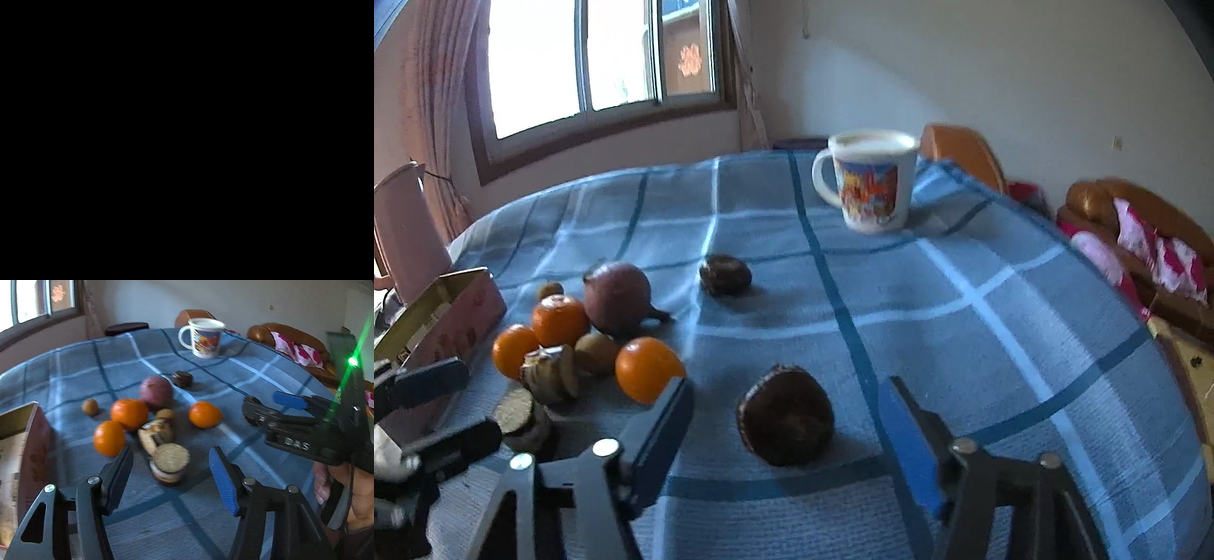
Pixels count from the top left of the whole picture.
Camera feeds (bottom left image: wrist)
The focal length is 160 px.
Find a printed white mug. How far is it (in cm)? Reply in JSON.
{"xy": [204, 338], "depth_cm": 37.2}
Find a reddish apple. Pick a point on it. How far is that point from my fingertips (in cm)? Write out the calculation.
Where the fingertips would meet: at (169, 449), depth: about 13.1 cm
Reddish apple: at (156, 392), depth: about 20.2 cm
Ahead = object depth - fingertip depth = 20.2 - 13.1 = 7.1 cm
Right of the fingertips: about -1.7 cm
Down from the fingertips: about -5.4 cm
Distance = sqrt(ahead^2 + right^2 + down^2) = sqrt(7.1^2 + (-1.7)^2 + (-5.4)^2) = 9.1 cm
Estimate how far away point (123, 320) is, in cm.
219.1
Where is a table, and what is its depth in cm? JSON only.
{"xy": [70, 364], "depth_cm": 32.1}
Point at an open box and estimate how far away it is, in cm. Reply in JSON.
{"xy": [36, 431], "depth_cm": 14.3}
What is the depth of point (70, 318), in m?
1.487
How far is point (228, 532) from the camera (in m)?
0.101
